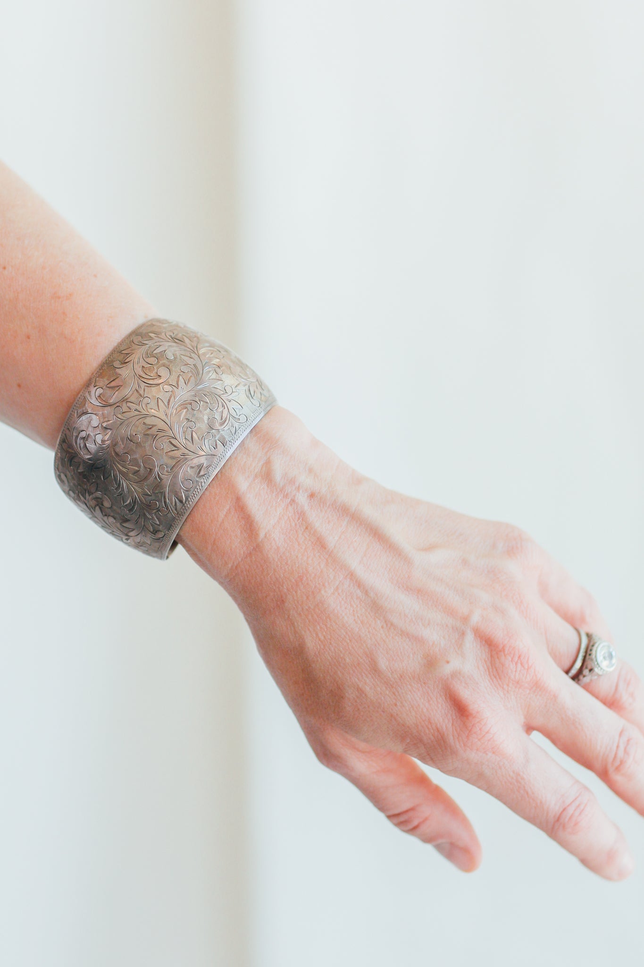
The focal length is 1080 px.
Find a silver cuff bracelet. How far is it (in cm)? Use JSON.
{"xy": [156, 431], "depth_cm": 31.1}
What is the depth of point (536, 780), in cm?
31.2
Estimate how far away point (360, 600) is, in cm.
31.6
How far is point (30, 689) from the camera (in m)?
0.43
